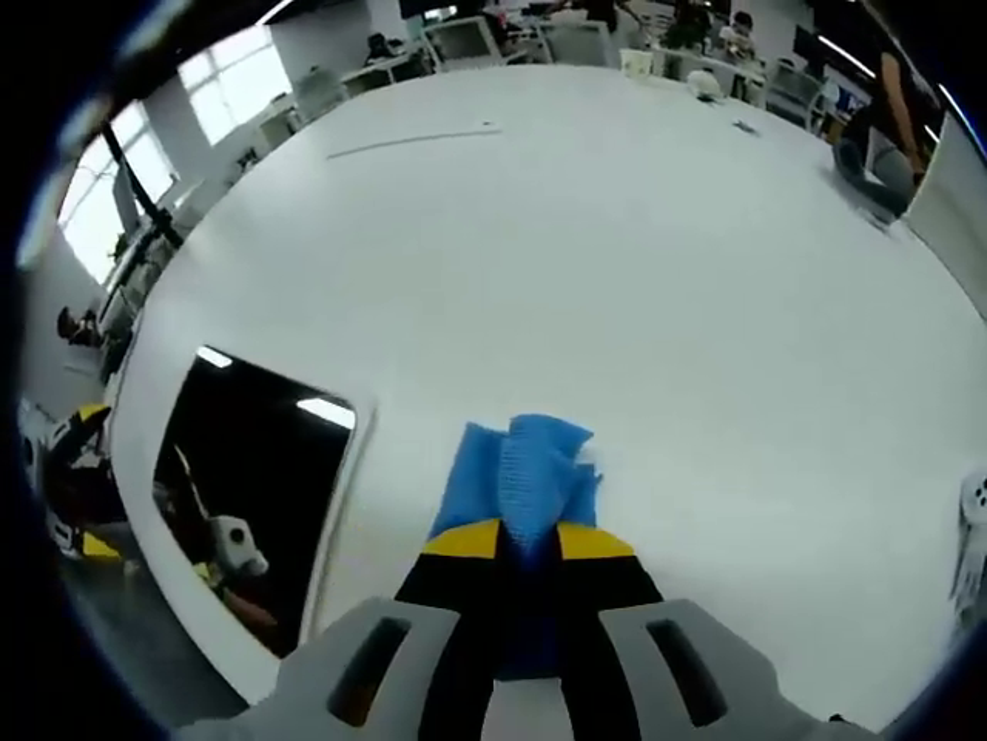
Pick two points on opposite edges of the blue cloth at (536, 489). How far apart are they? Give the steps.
True size ≈ 5.9 cm
Opposite edges: (451, 465), (594, 506)
Size in pixels = √((594 − 451)² + (506 − 465)²) = 149 px
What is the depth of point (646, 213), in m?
0.209
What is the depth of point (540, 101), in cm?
36.8
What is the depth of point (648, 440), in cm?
13.7
